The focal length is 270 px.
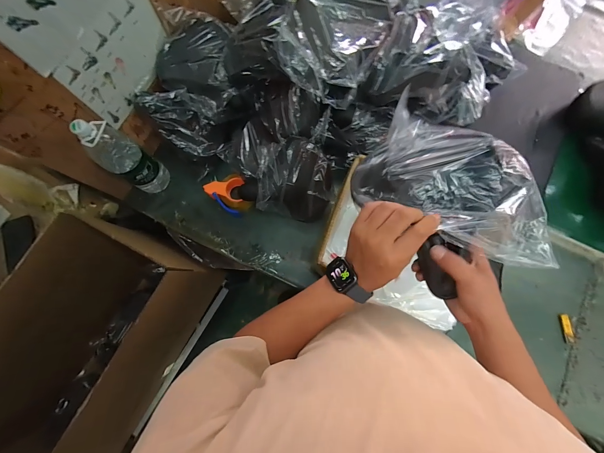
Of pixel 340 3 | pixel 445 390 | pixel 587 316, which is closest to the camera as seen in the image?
pixel 445 390

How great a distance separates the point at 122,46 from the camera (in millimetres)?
621

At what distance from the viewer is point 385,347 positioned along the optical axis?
289 mm

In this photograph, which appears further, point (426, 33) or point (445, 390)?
point (426, 33)

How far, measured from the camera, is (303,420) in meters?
0.202

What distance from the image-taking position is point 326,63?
0.567m

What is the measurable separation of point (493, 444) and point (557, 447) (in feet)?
0.211

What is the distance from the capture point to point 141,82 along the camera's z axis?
711 mm

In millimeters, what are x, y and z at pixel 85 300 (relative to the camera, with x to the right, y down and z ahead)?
(-690, 236, 850)

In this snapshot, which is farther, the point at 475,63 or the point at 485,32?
the point at 485,32

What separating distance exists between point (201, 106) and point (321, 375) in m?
0.773

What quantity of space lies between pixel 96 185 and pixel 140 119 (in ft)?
0.730

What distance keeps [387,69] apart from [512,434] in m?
0.690

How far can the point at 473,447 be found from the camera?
0.182 meters

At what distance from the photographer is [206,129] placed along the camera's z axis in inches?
31.58

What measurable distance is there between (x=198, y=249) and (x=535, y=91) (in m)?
1.255

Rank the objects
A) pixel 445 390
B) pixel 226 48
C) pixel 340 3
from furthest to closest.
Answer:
pixel 226 48
pixel 340 3
pixel 445 390

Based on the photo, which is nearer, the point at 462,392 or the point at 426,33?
the point at 462,392

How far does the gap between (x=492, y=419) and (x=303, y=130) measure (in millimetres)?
707

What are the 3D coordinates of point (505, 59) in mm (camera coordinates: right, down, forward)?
(639, -525, 840)

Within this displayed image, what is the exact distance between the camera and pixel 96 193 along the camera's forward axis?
0.756 metres

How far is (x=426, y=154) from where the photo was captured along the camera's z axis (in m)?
0.391

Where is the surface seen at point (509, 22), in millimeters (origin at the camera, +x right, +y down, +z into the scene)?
(741, -730, 955)
